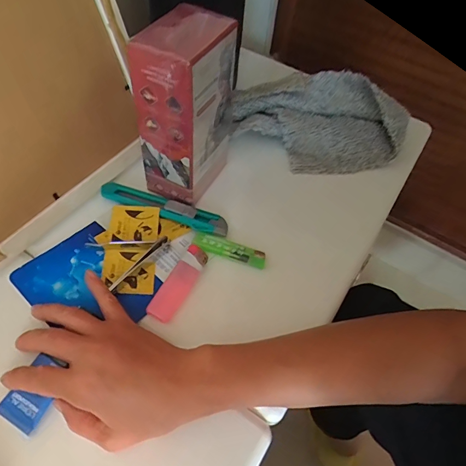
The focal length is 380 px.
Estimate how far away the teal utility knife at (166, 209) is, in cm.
41.8
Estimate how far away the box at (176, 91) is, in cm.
38.4
